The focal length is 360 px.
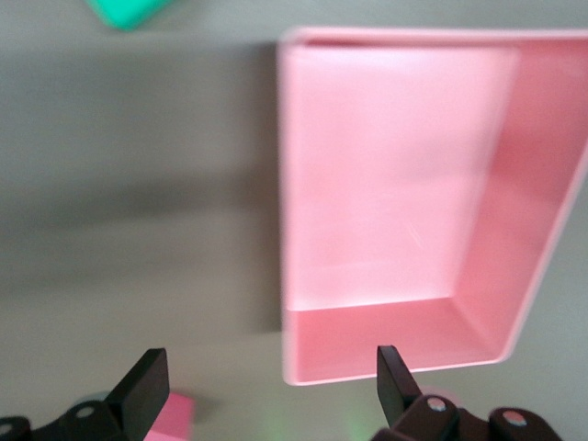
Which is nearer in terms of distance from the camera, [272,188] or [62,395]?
[272,188]

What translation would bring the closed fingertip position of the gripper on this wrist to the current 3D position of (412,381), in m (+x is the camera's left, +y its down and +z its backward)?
(-0.050, -0.006, 0.045)

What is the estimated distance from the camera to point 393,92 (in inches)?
13.09

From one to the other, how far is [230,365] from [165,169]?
0.921ft

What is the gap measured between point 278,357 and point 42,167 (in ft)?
1.154

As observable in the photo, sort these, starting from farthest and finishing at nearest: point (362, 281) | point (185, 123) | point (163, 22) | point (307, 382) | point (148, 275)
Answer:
point (362, 281) → point (148, 275) → point (307, 382) → point (185, 123) → point (163, 22)

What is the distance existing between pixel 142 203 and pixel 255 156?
4.82 inches

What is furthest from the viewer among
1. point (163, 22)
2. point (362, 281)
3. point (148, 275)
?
point (362, 281)

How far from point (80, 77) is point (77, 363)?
13.53 inches

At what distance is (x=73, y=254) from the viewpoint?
0.369 m

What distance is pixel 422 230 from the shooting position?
1.351ft

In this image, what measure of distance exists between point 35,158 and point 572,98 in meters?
0.464

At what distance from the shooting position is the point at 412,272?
44.0 centimetres

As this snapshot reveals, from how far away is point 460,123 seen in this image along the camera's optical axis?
35.6 centimetres

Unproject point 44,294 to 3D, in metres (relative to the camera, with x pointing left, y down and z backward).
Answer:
(0.276, 0.080, -0.387)

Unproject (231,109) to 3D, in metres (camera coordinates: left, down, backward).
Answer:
(0.058, -0.102, -0.322)

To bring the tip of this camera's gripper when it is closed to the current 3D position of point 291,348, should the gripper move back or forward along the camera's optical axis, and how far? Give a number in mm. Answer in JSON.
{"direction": "forward", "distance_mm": 198}

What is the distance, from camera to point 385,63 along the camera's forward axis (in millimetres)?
319

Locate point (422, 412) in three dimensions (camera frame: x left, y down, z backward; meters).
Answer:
(-0.036, 0.054, -0.101)

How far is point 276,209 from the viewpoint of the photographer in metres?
0.375

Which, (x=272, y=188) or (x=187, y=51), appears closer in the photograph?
(x=187, y=51)

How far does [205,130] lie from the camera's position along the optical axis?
1.074ft

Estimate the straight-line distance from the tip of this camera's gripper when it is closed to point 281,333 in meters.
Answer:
0.310

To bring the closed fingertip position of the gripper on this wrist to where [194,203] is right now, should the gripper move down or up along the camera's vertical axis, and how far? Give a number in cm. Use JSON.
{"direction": "up", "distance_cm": 7.8}

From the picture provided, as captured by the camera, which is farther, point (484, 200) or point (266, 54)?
point (484, 200)

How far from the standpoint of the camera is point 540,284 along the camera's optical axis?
48.3 centimetres

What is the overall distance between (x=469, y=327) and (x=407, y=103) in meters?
0.277
